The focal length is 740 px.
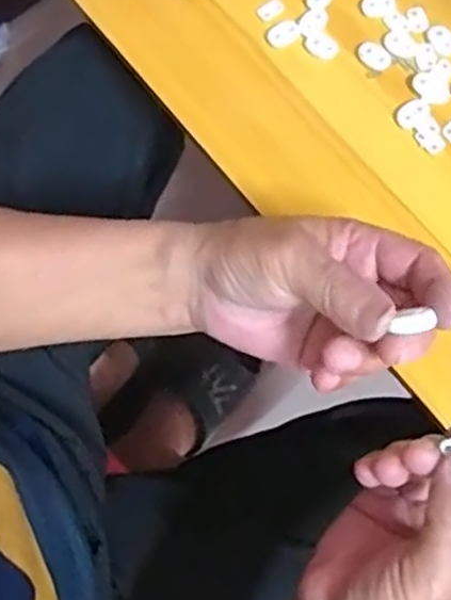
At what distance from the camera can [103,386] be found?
2.706 ft

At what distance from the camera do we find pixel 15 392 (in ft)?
1.657

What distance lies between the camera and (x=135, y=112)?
23.17 inches

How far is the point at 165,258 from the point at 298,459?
0.201m

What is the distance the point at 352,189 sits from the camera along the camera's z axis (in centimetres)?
47.2

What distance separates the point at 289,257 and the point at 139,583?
0.261 m

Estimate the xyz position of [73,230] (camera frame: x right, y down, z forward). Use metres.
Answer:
(-0.079, -0.037, 0.382)

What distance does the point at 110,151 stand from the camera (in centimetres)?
59.8

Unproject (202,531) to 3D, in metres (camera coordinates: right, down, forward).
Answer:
(-0.015, 0.150, 0.498)

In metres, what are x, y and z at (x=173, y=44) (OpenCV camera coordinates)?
(-0.037, -0.180, 0.500)

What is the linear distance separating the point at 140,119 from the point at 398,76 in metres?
0.215

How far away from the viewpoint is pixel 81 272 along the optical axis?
1.245 ft

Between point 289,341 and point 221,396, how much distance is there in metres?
0.519

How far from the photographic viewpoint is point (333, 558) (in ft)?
1.245

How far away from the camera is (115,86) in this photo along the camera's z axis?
580mm

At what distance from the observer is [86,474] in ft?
1.688
